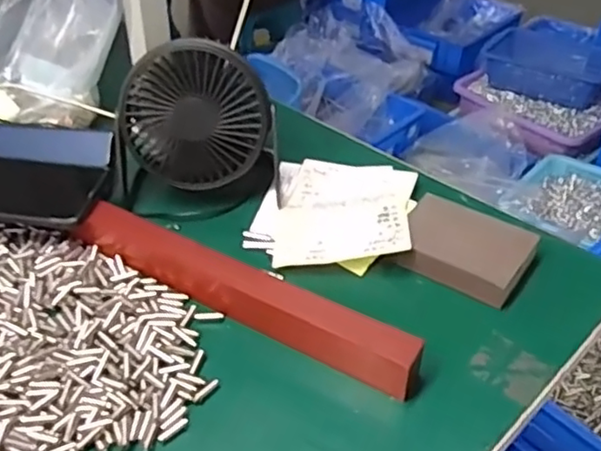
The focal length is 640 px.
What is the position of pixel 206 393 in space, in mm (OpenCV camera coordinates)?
(-63, 113, 425)

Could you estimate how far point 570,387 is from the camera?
0.96m

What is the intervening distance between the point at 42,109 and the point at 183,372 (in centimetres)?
35.3

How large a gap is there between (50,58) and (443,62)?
5.339 ft

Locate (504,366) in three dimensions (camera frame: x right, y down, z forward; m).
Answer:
(0.140, 0.096, 0.446)

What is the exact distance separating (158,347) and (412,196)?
10.26 inches

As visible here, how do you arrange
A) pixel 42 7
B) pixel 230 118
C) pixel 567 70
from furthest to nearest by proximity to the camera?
pixel 567 70
pixel 42 7
pixel 230 118

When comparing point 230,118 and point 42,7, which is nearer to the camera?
point 230,118

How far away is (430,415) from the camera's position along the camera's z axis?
418mm

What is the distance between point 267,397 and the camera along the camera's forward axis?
0.43m

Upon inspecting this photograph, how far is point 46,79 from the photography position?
0.66 meters

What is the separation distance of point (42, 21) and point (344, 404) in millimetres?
491

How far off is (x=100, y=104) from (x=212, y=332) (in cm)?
33.4

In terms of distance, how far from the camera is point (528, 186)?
4.736 feet

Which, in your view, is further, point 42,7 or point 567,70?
point 567,70

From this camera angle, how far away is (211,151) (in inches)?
21.86

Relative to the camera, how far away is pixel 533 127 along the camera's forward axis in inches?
62.43

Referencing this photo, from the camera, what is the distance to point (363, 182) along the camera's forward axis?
0.58 meters

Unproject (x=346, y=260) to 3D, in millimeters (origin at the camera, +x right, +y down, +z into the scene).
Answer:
(37, 28, 513)

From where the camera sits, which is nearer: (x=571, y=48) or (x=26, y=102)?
(x=26, y=102)

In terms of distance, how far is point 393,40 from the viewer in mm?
2127

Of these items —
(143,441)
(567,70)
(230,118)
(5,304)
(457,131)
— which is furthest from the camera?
(567,70)

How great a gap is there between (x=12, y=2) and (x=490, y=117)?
1176 mm
